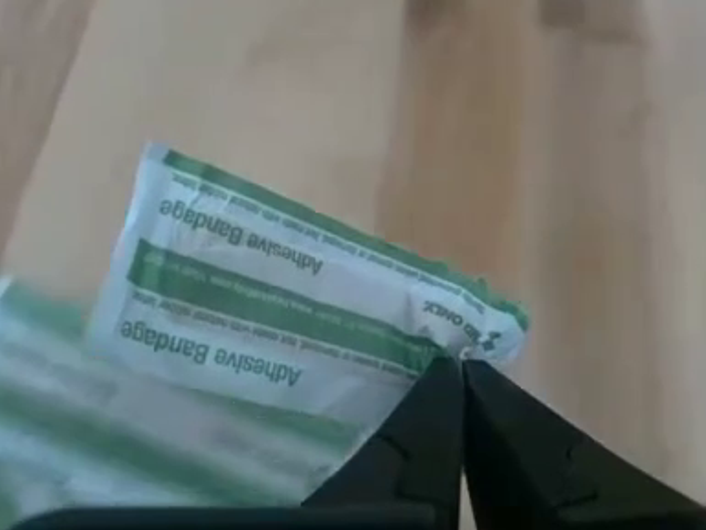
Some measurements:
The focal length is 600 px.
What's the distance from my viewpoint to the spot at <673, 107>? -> approx. 181 millimetres
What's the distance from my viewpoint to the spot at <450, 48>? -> approx. 180 millimetres
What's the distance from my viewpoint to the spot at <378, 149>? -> approx. 165 millimetres
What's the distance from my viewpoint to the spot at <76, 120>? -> approx. 160 millimetres
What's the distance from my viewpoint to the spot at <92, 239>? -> approx. 149 millimetres
